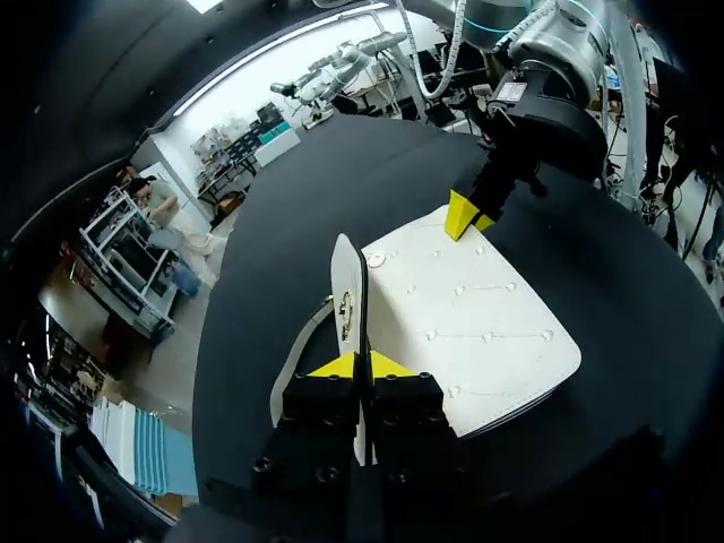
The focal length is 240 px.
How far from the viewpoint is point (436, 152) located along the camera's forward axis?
1.462ft

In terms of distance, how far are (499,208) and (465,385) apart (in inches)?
6.16

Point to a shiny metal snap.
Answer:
[373, 260]

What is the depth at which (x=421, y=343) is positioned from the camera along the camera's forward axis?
0.503 feet

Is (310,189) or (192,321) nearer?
(310,189)

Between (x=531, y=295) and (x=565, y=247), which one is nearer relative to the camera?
(x=531, y=295)

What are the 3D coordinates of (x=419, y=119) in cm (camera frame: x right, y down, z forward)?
(51.3, -134.5, 179.5)

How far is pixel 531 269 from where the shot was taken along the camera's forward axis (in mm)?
199

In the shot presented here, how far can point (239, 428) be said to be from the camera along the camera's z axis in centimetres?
22.0

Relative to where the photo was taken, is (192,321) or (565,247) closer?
(565,247)

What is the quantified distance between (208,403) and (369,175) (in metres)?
0.533

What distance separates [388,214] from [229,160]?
5.464 meters

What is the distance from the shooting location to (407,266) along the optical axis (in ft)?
0.668

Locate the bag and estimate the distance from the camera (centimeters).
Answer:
(468,318), 15.0 centimeters

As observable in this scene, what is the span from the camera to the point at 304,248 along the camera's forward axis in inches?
16.30

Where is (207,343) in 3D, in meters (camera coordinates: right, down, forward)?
(-0.287, 0.137, 0.364)

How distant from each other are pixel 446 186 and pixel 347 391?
35.4cm

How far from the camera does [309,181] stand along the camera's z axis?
2.187ft

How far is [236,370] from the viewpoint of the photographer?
0.288 m
